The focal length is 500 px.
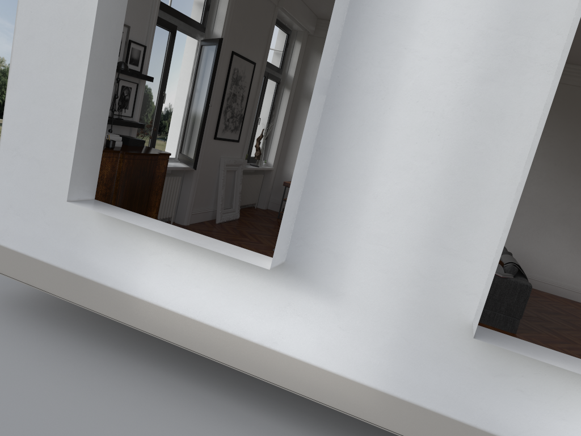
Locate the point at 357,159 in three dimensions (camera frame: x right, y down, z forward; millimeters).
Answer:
(432, -452, 3263)

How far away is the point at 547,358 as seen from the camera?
2.84 meters

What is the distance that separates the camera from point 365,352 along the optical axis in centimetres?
339

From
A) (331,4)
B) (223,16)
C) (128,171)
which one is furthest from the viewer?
(331,4)

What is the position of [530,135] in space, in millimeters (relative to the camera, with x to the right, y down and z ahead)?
(1395, -544, 2928)

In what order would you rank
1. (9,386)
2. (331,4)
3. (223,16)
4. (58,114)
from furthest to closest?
(331,4) > (223,16) > (58,114) > (9,386)

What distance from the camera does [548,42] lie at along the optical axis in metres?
2.85

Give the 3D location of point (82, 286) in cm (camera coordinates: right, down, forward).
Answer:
(-169, 47, 408)

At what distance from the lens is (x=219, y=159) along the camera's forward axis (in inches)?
317

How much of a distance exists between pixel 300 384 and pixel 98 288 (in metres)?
1.79

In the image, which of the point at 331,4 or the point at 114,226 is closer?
the point at 114,226

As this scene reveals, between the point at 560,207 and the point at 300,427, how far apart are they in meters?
7.33

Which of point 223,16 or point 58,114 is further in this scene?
point 223,16

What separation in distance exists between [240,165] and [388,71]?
581 centimetres

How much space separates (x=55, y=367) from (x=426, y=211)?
2992mm

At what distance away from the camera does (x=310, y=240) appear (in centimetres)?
342

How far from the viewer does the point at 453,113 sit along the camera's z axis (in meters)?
3.05

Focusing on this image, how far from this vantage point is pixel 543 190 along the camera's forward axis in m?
9.13

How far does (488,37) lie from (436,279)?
4.86 feet

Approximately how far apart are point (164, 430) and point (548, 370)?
2512mm

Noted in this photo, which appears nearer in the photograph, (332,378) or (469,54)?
(469,54)

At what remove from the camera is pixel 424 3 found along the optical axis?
9.94ft

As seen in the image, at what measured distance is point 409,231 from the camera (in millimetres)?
3208
